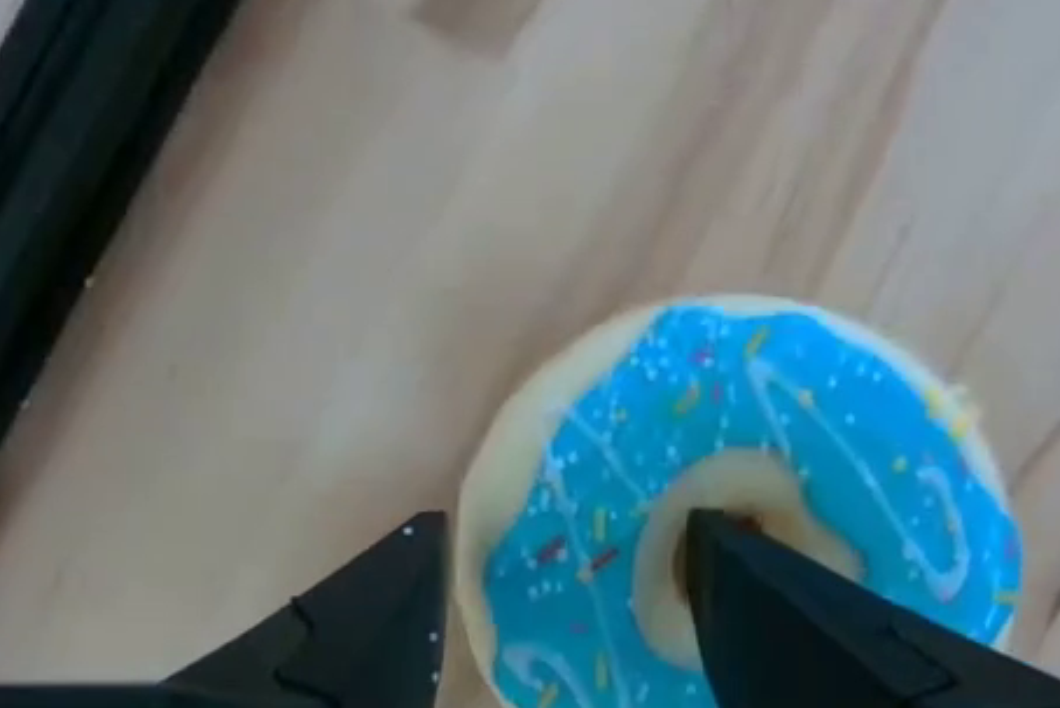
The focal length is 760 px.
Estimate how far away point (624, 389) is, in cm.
10.1
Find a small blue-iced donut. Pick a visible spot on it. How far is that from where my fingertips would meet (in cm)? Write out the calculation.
Where the fingertips would meet: at (575, 549), depth ≈ 11.0 cm
Small blue-iced donut: at (736, 405), depth ≈ 10.0 cm
Ahead = object depth − fingertip depth = 10.0 − 11.0 = -1.0 cm
Right of the fingertips ≈ 2.0 cm
Down from the fingertips ≈ -2.1 cm
Straight-line distance = √(ahead² + right² + down²) = √((-1.0)² + 2.0² + (-2.1)²) = 3.1 cm
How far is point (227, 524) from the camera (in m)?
0.133
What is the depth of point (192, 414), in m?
0.133
